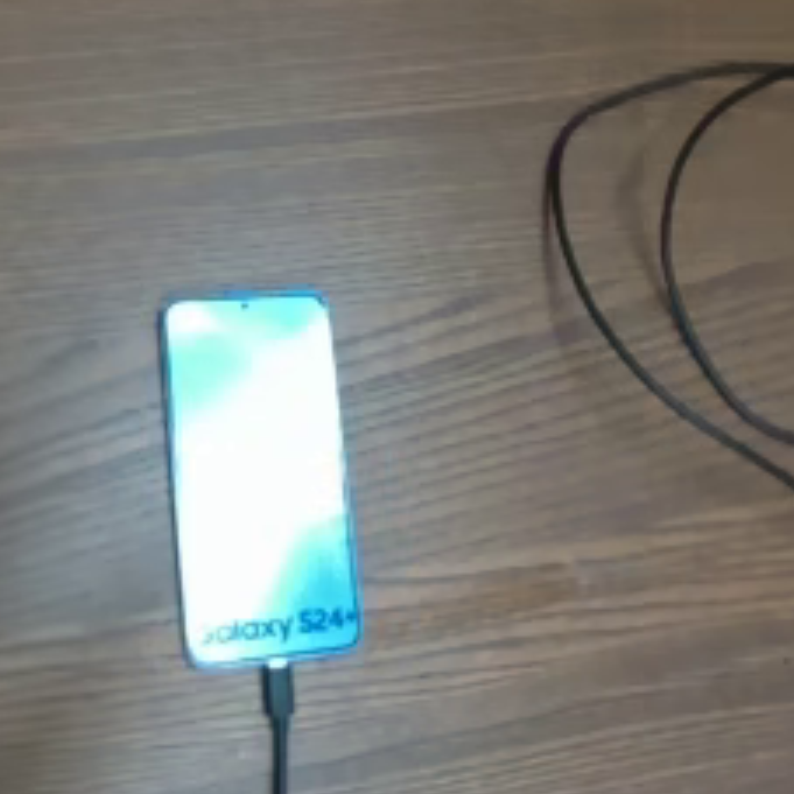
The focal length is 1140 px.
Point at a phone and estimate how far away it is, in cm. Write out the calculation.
Pixel: (250, 362)
Edges: (242, 294), (275, 659)
Apparent size = √((275 - 242)² + (659 - 294)²) = 366 px
Real size ≈ 15.9 cm
Depth = focal length · real size / apparent size = 1140 · 15.9 / 366 = 49.5 cm
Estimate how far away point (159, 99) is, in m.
0.537
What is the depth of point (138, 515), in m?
0.488
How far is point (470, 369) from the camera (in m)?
0.538
